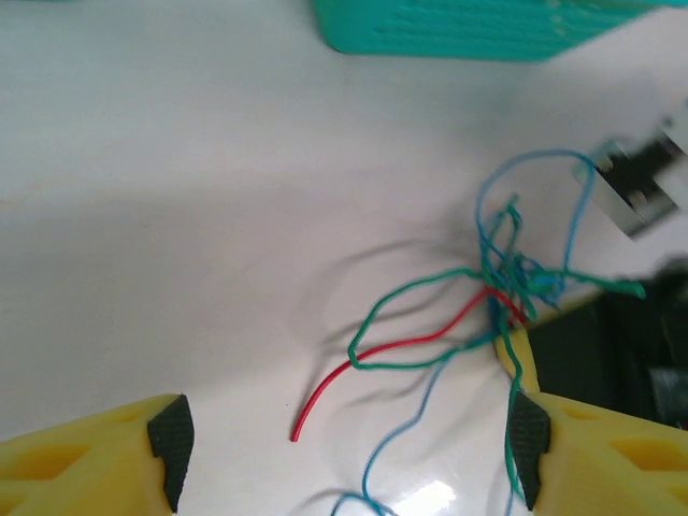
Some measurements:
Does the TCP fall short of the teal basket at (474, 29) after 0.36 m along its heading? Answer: No.
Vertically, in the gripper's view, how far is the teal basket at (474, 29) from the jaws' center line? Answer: I'd say 0.085 m up.
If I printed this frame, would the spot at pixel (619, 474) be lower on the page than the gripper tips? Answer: Yes.
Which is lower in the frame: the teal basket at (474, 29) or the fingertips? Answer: The fingertips are lower in the frame.
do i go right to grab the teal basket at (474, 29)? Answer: Yes.
